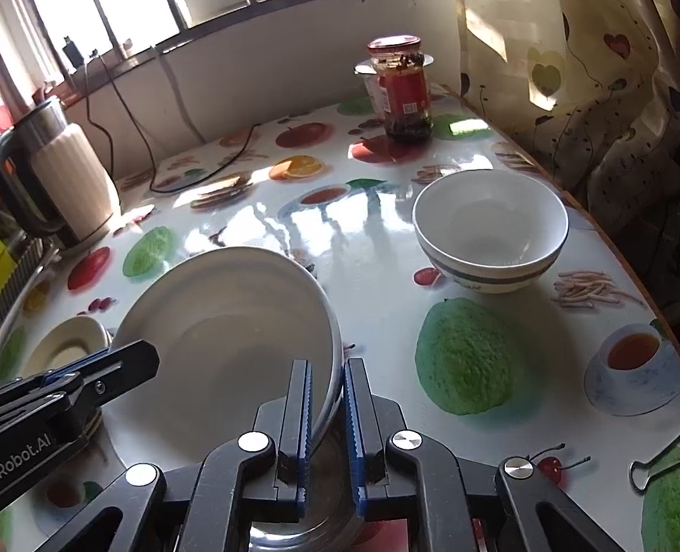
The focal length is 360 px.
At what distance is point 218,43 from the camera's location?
1.735ft

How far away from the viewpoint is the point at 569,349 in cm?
20.9

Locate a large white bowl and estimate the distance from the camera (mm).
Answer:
(222, 335), 166 mm

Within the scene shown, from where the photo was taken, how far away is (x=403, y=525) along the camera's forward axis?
0.164 m

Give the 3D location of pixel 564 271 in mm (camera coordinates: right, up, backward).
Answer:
(180, 3, -251)

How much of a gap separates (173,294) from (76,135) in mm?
461

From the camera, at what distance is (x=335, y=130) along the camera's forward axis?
0.523m

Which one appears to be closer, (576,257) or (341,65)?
(576,257)

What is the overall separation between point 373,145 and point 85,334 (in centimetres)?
41.0

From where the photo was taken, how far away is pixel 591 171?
1.451ft

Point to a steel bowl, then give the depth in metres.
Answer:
[293,541], 0.145 metres

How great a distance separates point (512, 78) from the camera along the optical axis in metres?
0.457

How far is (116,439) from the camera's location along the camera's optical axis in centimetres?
12.0

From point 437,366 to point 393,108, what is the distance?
32.2cm

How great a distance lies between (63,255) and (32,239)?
150mm

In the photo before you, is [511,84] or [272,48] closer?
[511,84]

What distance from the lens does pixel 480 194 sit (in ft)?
0.865

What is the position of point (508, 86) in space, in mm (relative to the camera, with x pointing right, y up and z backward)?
(268, 297, -471)

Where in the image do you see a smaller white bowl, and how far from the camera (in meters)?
[490, 235], 0.266 meters
